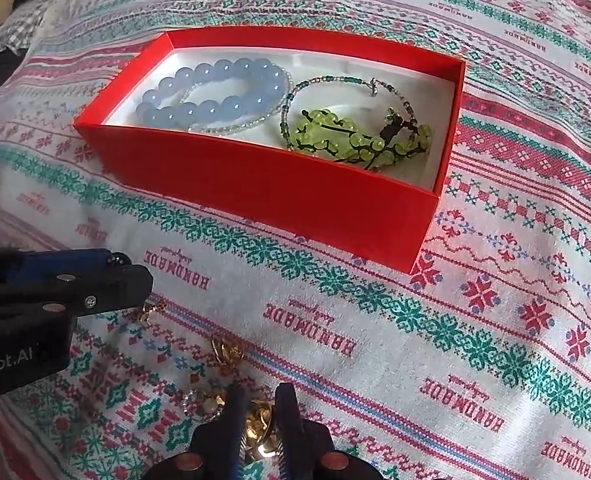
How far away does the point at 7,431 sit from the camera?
11.6 centimetres

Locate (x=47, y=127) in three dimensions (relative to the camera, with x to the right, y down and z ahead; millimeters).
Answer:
(-200, -106, 229)

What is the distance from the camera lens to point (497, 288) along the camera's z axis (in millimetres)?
136

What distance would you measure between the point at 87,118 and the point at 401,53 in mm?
163

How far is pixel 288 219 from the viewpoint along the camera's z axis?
0.15 metres

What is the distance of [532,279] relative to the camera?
13.4 centimetres

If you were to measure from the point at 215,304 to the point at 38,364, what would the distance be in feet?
0.30

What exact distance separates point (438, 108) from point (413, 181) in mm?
46

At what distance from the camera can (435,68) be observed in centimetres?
14.7

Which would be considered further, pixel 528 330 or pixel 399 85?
pixel 399 85

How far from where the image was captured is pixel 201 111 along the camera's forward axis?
15.7 centimetres

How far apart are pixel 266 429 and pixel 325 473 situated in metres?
0.06

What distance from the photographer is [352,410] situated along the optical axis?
0.397ft

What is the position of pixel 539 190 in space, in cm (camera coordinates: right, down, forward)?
(13.3, -3.4, 15.8)

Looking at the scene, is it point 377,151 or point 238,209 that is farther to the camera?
point 238,209

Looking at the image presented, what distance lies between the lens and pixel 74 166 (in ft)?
0.67

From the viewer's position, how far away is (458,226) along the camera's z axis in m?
0.16

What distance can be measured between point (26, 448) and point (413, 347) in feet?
0.62

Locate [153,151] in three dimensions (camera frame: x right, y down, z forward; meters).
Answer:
(-0.063, -0.043, 0.147)

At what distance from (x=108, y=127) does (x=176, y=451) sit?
5.84 inches

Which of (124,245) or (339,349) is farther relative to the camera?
(124,245)
